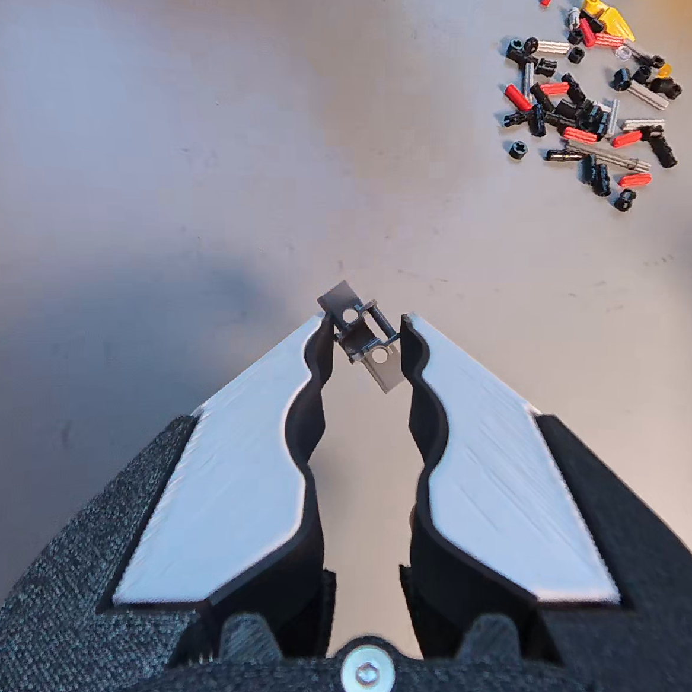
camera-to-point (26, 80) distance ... 0.21 m
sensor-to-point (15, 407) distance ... 0.17 m
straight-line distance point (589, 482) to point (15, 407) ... 0.18 m
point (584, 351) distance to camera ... 0.20 m
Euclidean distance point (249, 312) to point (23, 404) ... 0.08 m
